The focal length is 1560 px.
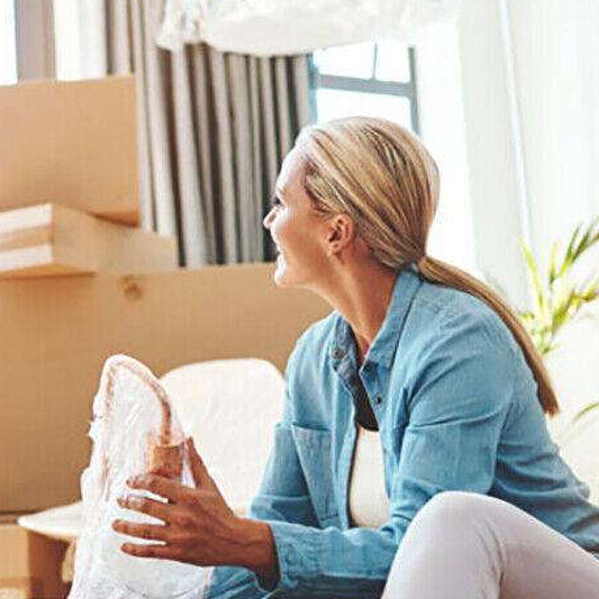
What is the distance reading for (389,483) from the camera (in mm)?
1425

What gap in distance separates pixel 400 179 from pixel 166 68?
7.36 ft

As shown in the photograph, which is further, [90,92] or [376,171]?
[90,92]

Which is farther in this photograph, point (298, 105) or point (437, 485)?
point (298, 105)

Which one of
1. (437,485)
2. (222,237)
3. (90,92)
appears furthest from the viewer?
(222,237)

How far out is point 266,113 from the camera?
3697 mm

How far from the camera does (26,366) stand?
111 inches

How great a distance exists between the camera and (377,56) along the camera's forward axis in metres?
4.18

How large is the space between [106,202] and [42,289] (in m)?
0.20

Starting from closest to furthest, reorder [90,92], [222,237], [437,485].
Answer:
1. [437,485]
2. [90,92]
3. [222,237]

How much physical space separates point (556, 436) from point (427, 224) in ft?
7.66

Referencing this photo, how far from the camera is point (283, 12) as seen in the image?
8.82 ft

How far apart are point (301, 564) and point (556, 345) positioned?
2.15 m

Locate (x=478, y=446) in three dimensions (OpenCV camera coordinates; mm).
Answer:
(152, 125, 1333)

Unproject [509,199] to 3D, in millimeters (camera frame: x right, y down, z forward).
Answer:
(529, -251, 3991)

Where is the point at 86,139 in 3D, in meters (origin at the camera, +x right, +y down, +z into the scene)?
(-0.39, -0.29, 2.85)

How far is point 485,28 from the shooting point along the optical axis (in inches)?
158

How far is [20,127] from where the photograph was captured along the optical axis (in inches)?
112

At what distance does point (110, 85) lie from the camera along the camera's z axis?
2848 mm

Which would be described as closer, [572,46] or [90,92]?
[90,92]

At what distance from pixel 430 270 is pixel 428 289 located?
3 centimetres

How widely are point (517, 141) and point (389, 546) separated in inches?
107

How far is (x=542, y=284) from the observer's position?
3.83 meters
